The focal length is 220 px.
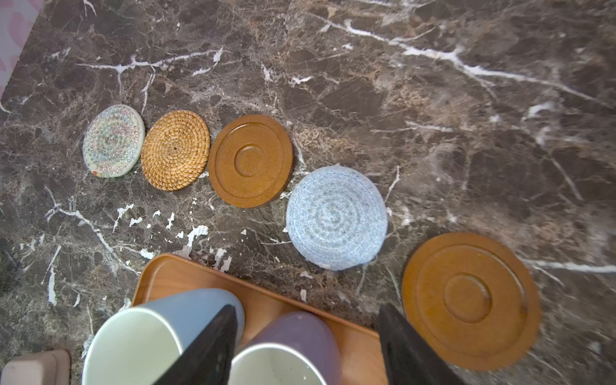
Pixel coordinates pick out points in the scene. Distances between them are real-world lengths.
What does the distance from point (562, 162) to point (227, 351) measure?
12.19 inches

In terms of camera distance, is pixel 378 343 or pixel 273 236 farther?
pixel 273 236

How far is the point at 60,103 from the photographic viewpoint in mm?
361

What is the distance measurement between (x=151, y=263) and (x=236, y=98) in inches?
8.72

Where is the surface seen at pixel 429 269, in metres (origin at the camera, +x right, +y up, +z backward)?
(0.117, -0.067, -0.204)

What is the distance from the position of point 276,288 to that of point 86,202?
12.21 inches

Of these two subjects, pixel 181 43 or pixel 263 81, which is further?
pixel 181 43

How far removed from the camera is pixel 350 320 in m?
0.220

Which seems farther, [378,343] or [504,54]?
[504,54]

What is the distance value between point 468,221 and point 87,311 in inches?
18.52

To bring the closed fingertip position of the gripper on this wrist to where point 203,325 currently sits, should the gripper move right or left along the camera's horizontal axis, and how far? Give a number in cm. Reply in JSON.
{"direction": "left", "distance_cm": 7.8}

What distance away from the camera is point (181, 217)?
27.9cm

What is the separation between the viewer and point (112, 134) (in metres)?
0.316

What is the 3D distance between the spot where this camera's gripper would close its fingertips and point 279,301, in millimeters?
153

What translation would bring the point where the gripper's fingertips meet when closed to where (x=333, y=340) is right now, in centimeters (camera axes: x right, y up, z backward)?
(2.7, -7.9, -10.9)

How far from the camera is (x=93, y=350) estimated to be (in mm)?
152

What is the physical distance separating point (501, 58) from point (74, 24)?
65.9cm

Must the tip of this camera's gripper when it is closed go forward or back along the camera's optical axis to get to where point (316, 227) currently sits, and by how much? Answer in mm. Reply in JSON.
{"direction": "forward", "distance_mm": 141}

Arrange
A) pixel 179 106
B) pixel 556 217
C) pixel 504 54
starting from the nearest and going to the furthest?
pixel 556 217 < pixel 504 54 < pixel 179 106

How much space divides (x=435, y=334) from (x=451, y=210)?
0.109m

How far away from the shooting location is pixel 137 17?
356mm

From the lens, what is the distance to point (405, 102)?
0.243 m

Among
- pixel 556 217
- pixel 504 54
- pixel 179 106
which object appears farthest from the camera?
pixel 179 106

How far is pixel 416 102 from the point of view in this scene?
24.0cm

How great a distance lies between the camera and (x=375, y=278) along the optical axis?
0.221 meters

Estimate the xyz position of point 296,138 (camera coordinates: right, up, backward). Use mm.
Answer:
(-12, 62, -263)

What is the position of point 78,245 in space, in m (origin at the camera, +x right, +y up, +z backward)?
(-0.323, -0.069, -0.305)
